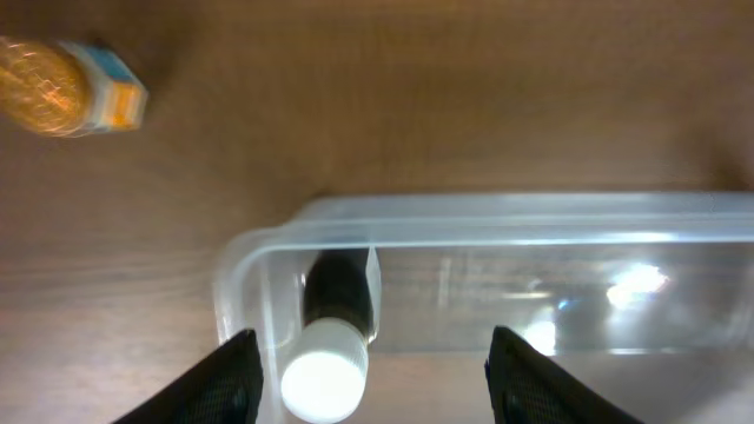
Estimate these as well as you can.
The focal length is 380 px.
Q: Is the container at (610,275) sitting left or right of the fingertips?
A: right
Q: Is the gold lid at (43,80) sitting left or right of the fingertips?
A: left
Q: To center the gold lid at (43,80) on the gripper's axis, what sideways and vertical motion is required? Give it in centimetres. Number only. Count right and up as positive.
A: (-15, 5)
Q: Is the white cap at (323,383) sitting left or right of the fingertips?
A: left
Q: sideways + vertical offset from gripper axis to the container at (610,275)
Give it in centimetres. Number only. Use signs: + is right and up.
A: (15, -7)
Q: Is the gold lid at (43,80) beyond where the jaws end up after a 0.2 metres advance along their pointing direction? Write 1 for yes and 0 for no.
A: 0
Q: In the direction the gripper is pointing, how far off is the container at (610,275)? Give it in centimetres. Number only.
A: 14
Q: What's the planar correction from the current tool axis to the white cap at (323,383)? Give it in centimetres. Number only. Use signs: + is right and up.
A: (-2, -4)
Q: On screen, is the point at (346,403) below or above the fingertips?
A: below
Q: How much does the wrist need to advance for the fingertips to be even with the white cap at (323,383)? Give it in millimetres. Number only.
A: 24
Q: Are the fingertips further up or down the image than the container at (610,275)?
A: down
